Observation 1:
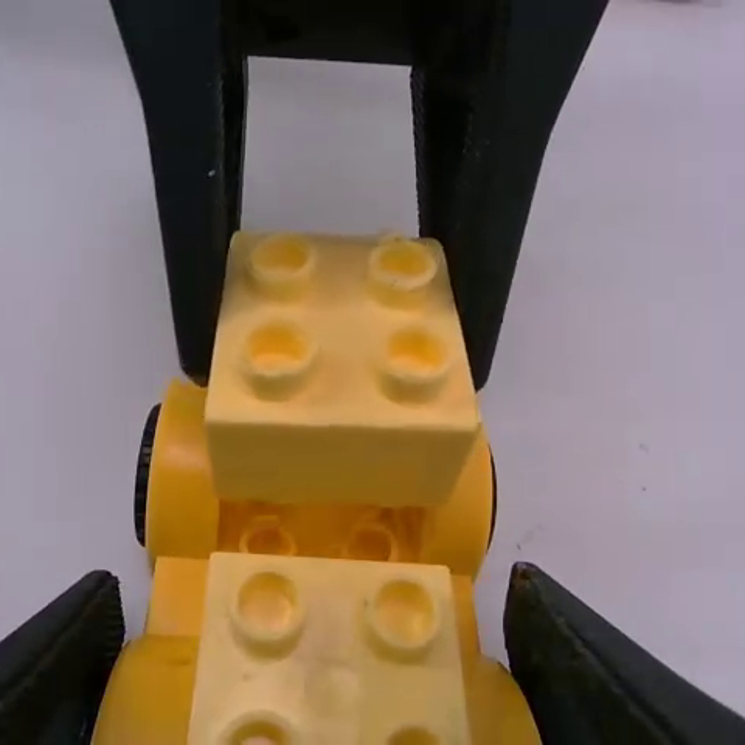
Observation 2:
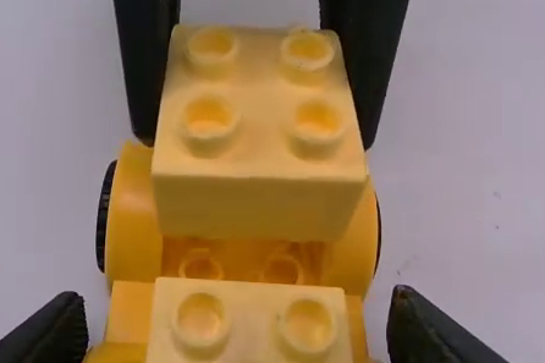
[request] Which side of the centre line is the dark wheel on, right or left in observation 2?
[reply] left
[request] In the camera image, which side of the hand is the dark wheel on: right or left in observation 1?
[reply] left
